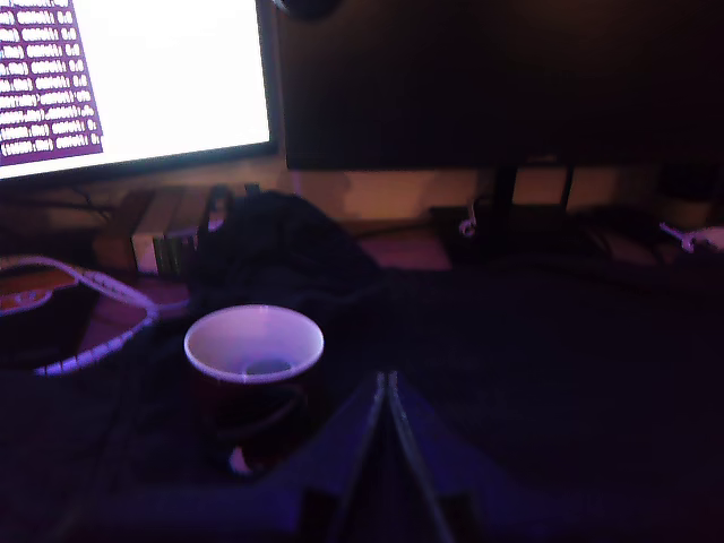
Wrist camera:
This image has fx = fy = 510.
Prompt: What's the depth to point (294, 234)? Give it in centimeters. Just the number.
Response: 52.4

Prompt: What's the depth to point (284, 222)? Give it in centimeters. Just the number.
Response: 52.7

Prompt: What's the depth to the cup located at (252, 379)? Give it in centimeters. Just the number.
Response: 28.7

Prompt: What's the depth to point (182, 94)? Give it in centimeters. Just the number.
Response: 46.3

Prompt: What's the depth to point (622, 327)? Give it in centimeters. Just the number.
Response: 45.9

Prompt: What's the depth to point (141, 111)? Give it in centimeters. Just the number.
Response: 44.5

